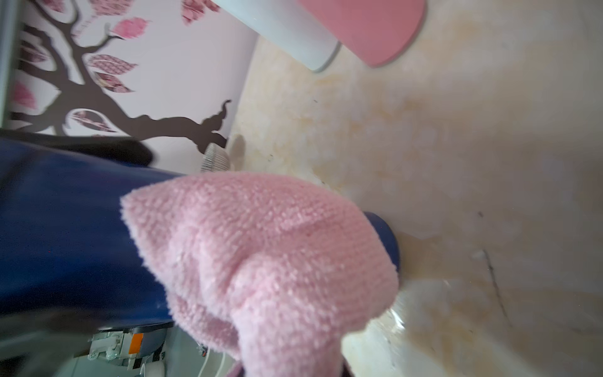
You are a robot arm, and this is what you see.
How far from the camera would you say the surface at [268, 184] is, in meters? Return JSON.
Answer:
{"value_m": 0.064}
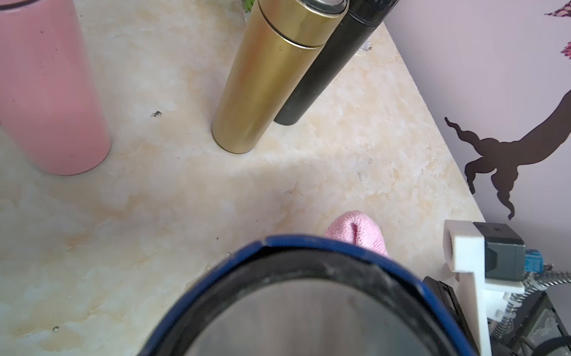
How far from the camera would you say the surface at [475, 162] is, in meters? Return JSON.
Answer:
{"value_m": 0.598}
